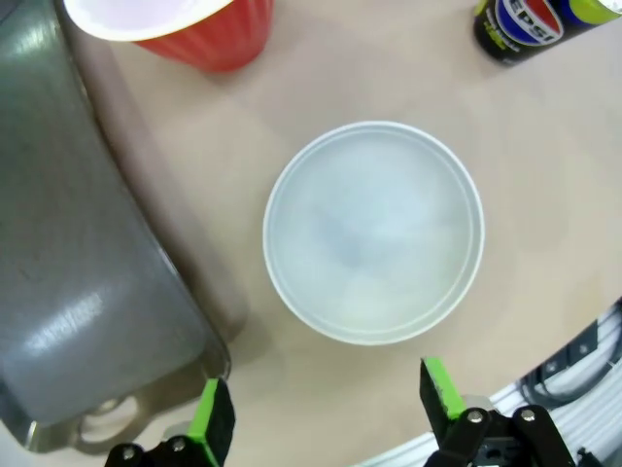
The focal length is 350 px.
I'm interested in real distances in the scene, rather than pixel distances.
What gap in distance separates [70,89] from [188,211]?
0.436 feet

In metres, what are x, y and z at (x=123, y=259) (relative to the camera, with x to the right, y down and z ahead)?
(-0.126, 0.014, 0.215)

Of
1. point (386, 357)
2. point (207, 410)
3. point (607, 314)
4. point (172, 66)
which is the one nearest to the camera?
point (207, 410)

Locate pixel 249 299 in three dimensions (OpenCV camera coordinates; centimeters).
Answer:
(-3.9, 3.9, 22.2)

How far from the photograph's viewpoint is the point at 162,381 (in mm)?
228

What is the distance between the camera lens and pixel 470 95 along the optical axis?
0.665 feet

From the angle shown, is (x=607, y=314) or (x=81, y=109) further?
(x=607, y=314)

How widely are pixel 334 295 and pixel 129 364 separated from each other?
0.530 feet

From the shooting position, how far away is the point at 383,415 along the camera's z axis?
0.782 ft

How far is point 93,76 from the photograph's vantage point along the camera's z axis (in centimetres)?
19.7

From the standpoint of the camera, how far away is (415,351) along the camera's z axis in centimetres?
23.0

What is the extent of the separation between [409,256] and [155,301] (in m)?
0.171

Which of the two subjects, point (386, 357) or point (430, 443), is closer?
point (386, 357)

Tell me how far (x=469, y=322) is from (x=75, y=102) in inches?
12.64

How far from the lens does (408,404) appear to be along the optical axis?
237 mm

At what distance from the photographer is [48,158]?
0.203 meters

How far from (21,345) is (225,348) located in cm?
20.9

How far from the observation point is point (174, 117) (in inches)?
8.00

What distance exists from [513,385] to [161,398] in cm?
42.8

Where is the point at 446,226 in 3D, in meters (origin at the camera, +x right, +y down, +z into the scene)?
(0.087, -0.008, 0.214)

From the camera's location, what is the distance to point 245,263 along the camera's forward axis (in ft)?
0.717

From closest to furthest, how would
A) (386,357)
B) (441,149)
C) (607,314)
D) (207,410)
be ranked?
(207,410), (441,149), (386,357), (607,314)
